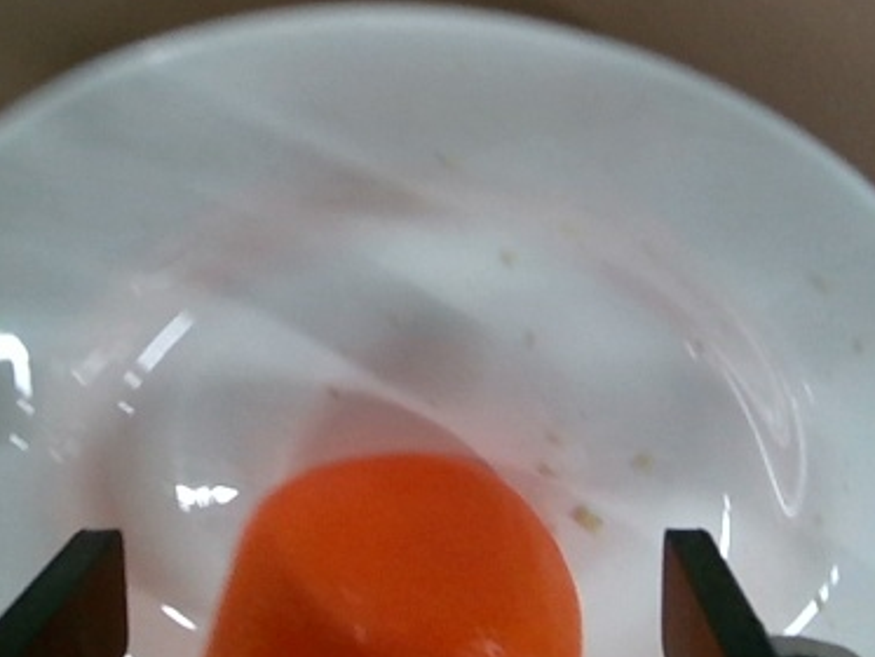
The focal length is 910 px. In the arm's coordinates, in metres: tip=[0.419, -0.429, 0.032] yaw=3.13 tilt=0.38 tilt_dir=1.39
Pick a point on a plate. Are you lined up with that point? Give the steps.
Plate: pixel (399, 195)
Spot straight below the gripper: (400, 519)
Error right in the picture: about -0.001 m
Error up in the picture: about 0.057 m
Picture right, in the arm's axes = (cos(yaw), sin(yaw)) = (cos(3.13), sin(3.13)) = (-1.000, 0.012)
Picture up, in the arm's axes = (-sin(yaw), cos(yaw)) = (-0.012, -1.000)
Move = error right * picture right + error up * picture up = -0.001 * (-1.000, 0.012) + 0.057 * (-0.012, -1.000) = (0.000, -0.057) m
New position = tip + move = (0.419, -0.429) + (0.000, -0.057) = (0.419, -0.486) m
Distance to move = sqrt(0.000^2 + (-0.057)^2) = 0.057 m
Lined up (within 0.02 m)? 0.057 >= 0.02, so no
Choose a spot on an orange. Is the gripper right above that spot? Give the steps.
Orange: pixel (392, 618)
Spot straight below the gripper: (400, 519)
Error right in the picture: about 0.000 m
Error up in the picture: about -0.007 m
Picture right, in the arm's axes = (cos(yaw), sin(yaw)) = (cos(3.13), sin(3.13)) = (-1.000, 0.012)
Picture up, in the arm's axes = (-sin(yaw), cos(yaw)) = (-0.012, -1.000)
Move = error right * picture right + error up * picture up = 0.000 * (-1.000, 0.012) + (-0.007) * (-0.012, -1.000) = (0.000, 0.007) m
New position = tip + move = (0.419, -0.429) + (0.000, 0.007) = (0.419, -0.422) m
Distance to move = sqrt(0.000^2 + 0.007^2) = 0.007 m
Lined up (within 0.02 m)? 0.007 < 0.02, so yes
